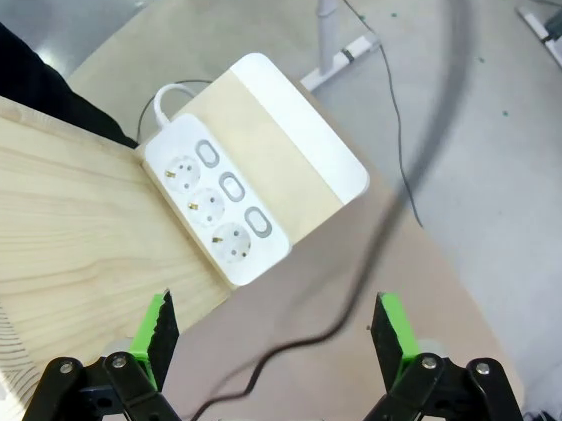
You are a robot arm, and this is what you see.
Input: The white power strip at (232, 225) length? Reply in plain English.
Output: The actual length of the white power strip at (232, 225) is close to 17.7 cm.
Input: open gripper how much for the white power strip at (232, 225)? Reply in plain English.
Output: The estimated width of the white power strip at (232, 225) is 7.3 cm.
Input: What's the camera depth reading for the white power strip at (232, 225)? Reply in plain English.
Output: The white power strip at (232, 225) lies at roughly 34.2 cm from the camera.
